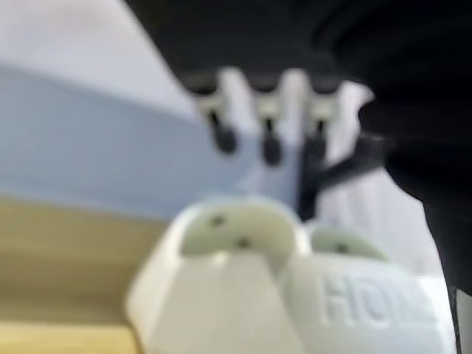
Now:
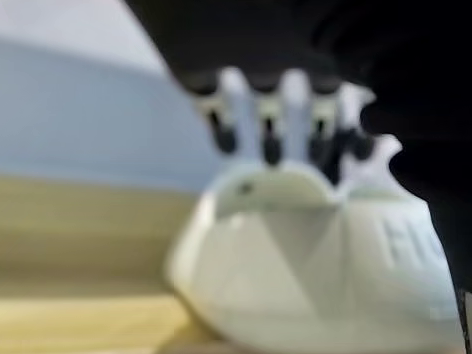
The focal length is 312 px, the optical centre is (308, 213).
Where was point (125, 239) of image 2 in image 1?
[98, 262]
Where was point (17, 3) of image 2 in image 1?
[27, 35]
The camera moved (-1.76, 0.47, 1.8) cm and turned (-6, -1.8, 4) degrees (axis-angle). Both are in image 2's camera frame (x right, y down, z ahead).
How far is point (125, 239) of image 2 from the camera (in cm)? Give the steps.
In image 1: (98, 262)
Lens distortion: small
With the camera's turn undone = (98, 262) rotated by (6, 1.8, -4) degrees = (117, 242)
Disparity in x = 117 − 125 = -8 px, too small to triangulate
Estimated depth ≈ 27.6 cm
